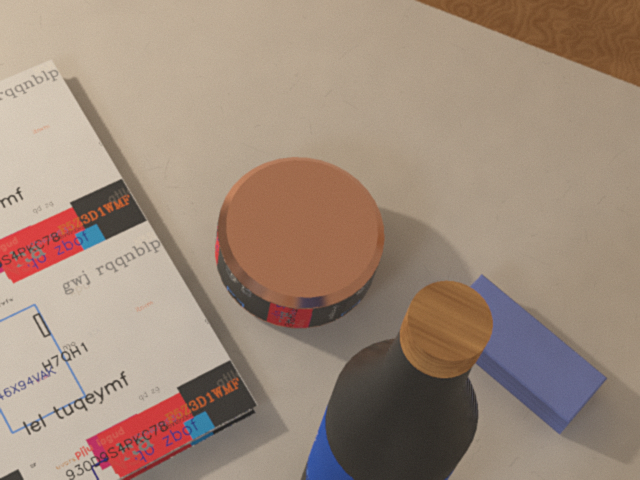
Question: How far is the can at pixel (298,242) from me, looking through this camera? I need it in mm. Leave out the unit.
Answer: 725

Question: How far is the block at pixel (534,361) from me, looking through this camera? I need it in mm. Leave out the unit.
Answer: 729

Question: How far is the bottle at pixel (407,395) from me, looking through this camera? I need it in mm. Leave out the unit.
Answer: 532

